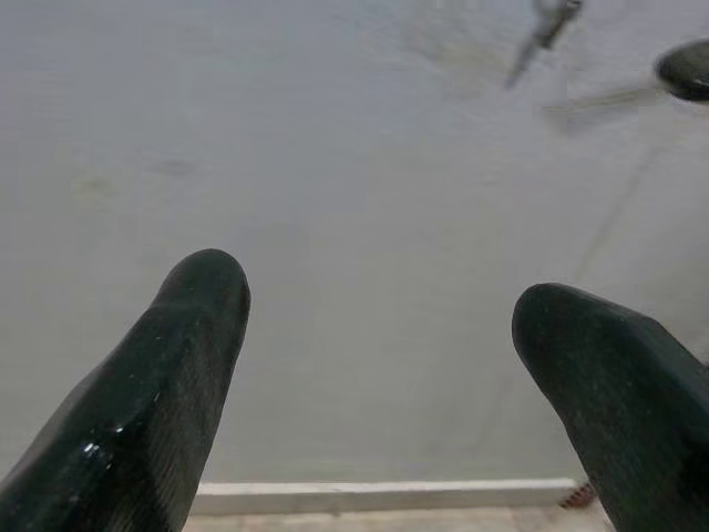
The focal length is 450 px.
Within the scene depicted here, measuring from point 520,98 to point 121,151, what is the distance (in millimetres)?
364

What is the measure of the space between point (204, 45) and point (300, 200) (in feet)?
0.52

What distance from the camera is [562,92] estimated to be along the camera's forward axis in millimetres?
414

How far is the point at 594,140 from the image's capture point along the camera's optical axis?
45.0 centimetres

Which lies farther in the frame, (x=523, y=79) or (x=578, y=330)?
(x=523, y=79)

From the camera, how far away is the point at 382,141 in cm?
42.4

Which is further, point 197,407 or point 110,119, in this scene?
point 110,119

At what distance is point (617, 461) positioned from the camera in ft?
0.23

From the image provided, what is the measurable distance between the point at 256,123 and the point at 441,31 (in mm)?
175

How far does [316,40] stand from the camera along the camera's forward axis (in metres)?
0.36

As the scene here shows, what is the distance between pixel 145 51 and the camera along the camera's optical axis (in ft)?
1.15

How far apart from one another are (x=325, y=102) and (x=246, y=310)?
13.01 inches

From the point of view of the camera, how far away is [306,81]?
381 mm

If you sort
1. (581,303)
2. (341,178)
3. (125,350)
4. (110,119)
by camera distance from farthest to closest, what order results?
(341,178) → (110,119) → (581,303) → (125,350)

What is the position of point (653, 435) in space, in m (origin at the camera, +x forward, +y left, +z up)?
(0.063, -0.042, -0.024)

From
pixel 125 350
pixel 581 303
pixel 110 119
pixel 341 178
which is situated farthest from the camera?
pixel 341 178

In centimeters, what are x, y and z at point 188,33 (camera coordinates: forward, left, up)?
(34.7, 13.0, 17.9)

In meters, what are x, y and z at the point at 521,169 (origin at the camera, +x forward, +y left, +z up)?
(0.461, -0.170, 0.099)

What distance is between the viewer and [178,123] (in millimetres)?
389

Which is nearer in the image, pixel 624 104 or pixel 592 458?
pixel 592 458

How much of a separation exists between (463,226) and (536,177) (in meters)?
0.09

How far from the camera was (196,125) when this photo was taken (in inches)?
15.45

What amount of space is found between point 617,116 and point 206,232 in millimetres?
425
